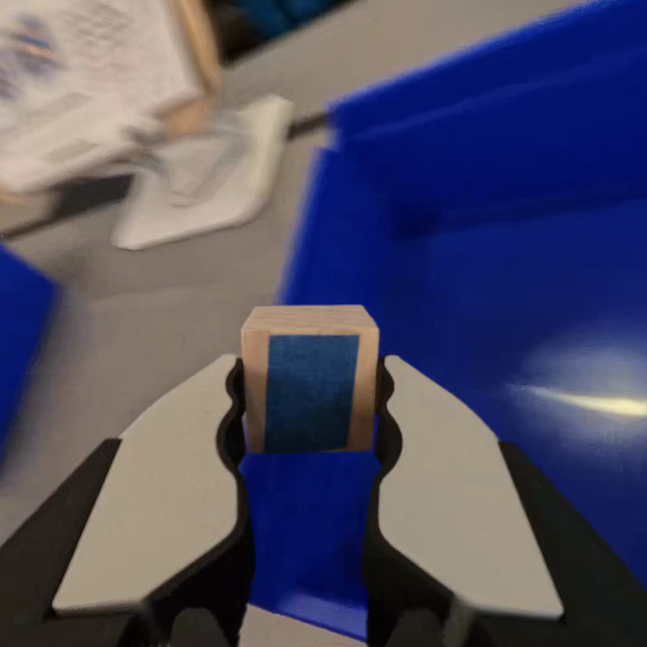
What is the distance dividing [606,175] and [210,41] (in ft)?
0.863

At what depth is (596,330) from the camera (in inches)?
9.63

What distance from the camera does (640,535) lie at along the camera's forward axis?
0.189 metres

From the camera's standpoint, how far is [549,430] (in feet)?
0.752

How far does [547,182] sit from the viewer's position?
295mm

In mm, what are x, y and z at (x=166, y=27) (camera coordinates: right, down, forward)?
(-102, -185, 310)

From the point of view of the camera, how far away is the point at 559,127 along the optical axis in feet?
0.877

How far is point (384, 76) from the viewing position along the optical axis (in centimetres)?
45.2

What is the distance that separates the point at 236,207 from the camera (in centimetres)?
46.6

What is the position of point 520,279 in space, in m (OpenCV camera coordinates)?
(0.125, -0.023, 0.282)

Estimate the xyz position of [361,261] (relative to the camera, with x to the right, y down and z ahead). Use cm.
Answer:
(2.5, -3.7, 30.0)

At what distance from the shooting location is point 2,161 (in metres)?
0.435

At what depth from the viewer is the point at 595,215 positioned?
280 millimetres

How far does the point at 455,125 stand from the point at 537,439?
0.189m

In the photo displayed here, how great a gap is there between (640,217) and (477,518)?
266 millimetres
